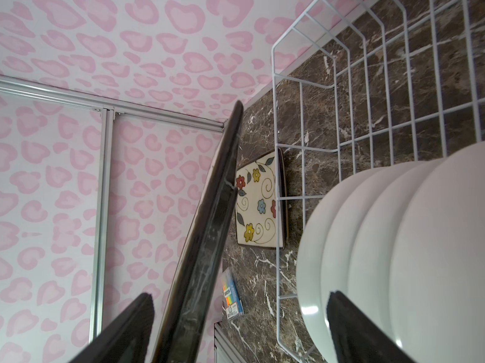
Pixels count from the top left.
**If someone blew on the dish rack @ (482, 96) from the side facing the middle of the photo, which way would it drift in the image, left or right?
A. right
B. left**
A

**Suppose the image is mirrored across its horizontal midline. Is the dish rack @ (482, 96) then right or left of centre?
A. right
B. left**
A

